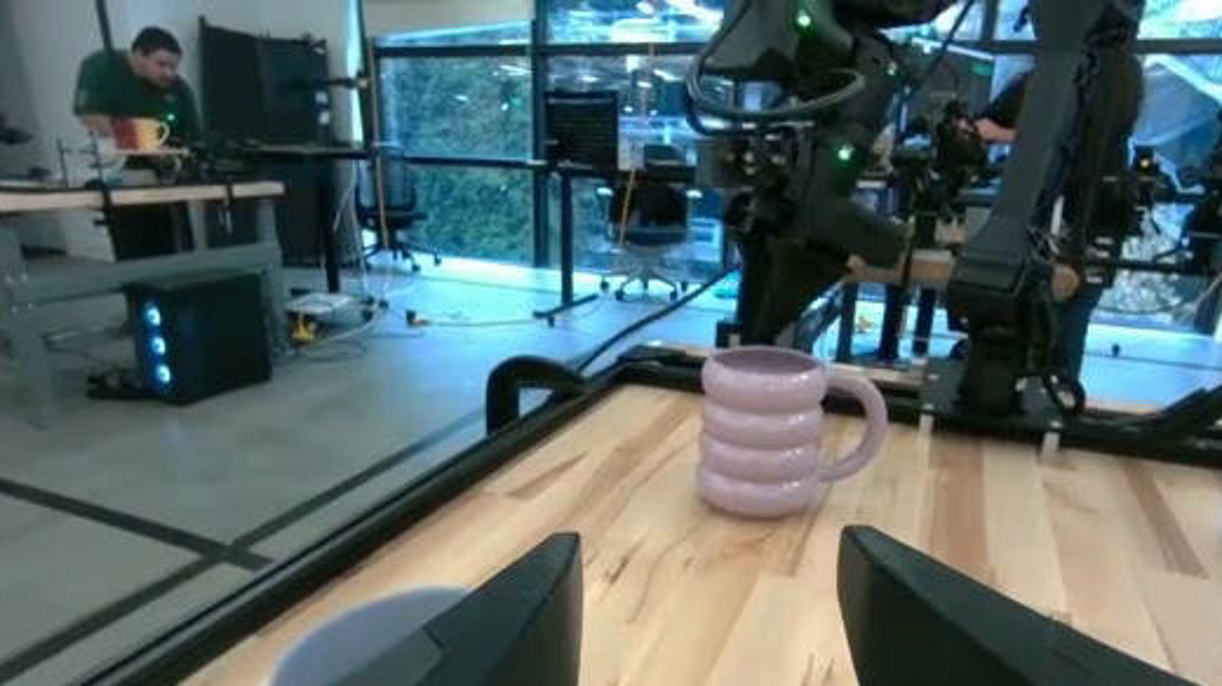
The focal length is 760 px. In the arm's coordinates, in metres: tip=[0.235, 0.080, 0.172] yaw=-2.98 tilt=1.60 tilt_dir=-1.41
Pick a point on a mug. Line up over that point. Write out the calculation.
Mug: at (762, 471)
Where the gripper would land: below the picture
Offset right in the picture ~ 0.080 m
Offset up in the picture ~ 0.388 m
Picture right, in the arm's axes = (cos(yaw), sin(yaw)) = (cos(-2.98), sin(-2.98)) = (-0.987, -0.161)
Picture up, in the arm's axes = (-sin(yaw), cos(yaw)) = (0.161, -0.987)
Move = offset right * picture right + offset up * picture up = 0.080 * (-0.987, -0.161) + 0.388 * (0.161, -0.987) = (-0.016, -0.396) m
Target = tip + move = (0.235, 0.080) + (-0.016, -0.396) = (0.219, -0.316) m
Distance to move = sqrt((-0.016)**2 + (-0.396)**2) = 0.396 m
Lined up before moving (within 0.02 m)? 0.396 >= 0.02, so no
